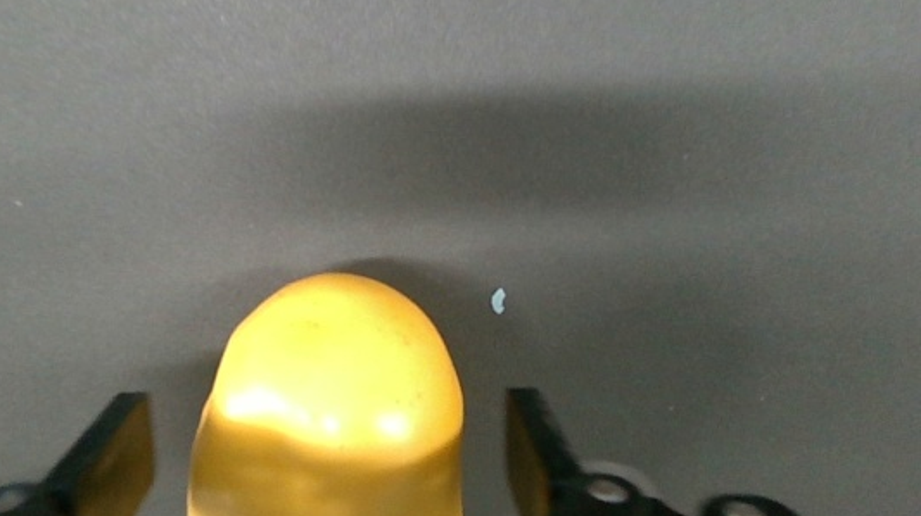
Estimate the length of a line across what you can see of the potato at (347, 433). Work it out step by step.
Real size: about 5.8 cm
Edges: (196, 433), (462, 433)
Size in the image = 462 - 196 = 266 px
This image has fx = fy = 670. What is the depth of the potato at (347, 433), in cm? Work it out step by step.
Distance = focal length * real size / size in the image = 670 * 5.8 / 266 = 14.6 cm
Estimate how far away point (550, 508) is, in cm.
11.1
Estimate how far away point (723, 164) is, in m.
0.162
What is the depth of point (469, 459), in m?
0.181
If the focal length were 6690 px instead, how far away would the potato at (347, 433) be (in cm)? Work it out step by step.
Distance = focal length * real size / size in the image = 6690 * 5.8 / 266 = 145.9 cm
